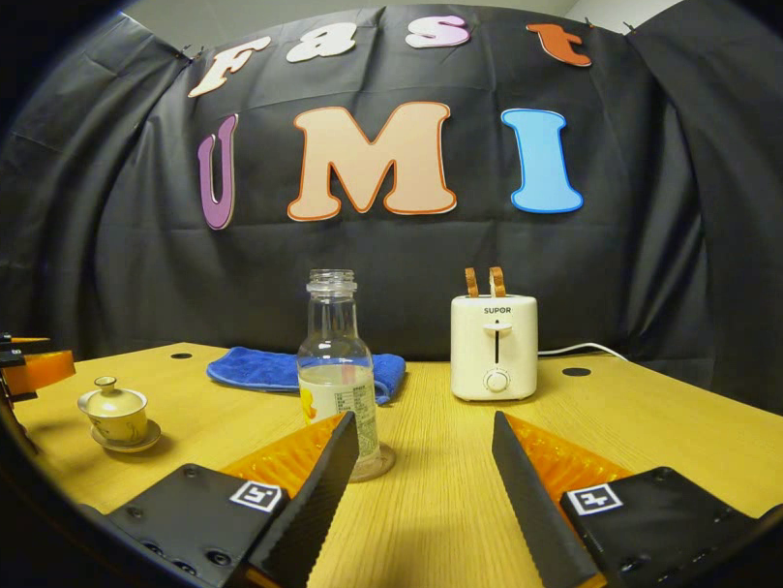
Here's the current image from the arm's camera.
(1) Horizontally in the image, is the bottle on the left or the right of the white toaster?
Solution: left
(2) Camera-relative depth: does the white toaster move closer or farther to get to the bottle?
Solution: closer
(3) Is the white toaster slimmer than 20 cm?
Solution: yes
